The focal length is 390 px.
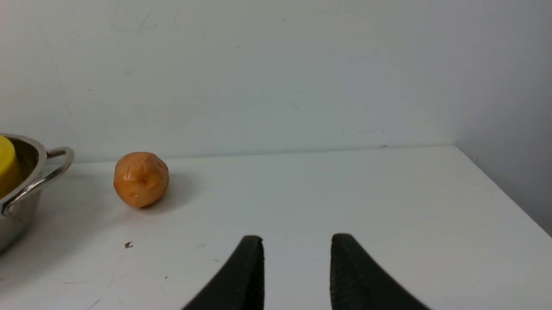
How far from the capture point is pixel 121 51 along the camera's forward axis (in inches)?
20.72

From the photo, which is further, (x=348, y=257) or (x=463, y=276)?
(x=463, y=276)

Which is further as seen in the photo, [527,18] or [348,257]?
[527,18]

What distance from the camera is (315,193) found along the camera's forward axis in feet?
1.61

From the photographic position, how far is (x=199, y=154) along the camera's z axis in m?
0.60

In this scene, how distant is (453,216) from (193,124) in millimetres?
370

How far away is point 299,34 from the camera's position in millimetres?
522

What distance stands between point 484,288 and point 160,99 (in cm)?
45.7

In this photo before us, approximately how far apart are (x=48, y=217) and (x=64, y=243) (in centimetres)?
6.5

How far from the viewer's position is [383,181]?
0.51 meters

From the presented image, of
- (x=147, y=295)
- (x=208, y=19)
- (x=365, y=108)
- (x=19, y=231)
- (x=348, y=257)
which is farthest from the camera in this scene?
(x=365, y=108)

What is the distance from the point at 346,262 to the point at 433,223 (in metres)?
0.37

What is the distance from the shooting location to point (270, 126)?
1.906 feet

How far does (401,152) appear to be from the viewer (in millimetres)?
587

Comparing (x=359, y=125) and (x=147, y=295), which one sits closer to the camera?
(x=147, y=295)

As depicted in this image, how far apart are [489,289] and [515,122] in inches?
13.46

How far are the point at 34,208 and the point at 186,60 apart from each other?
0.846 ft

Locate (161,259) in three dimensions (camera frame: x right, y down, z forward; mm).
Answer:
(-122, 98, 391)

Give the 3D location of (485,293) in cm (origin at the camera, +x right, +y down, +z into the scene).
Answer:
(17.5, 11.5, 34.2)

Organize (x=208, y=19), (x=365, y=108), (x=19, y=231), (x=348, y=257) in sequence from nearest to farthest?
(x=348, y=257), (x=19, y=231), (x=208, y=19), (x=365, y=108)

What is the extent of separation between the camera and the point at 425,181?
1.678ft

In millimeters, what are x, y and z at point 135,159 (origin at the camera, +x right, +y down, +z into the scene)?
(-174, -2, 459)

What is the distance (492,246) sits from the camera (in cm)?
39.8
